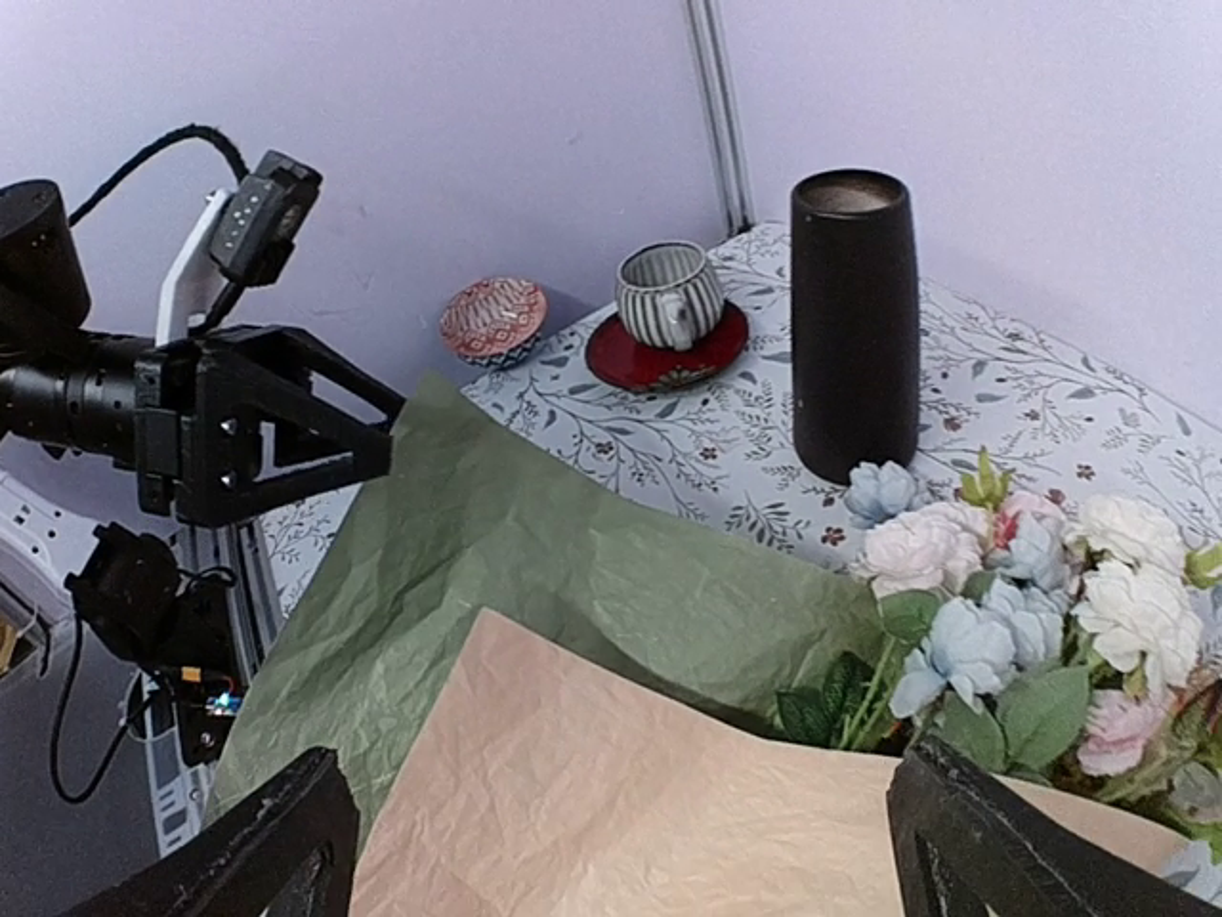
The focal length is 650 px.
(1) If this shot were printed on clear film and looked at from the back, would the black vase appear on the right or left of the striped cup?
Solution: Left
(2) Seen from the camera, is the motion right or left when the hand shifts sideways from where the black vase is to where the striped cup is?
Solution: Left
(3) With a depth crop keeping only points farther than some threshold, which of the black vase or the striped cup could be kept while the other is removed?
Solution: The striped cup
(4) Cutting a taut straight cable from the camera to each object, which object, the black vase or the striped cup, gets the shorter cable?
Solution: The black vase
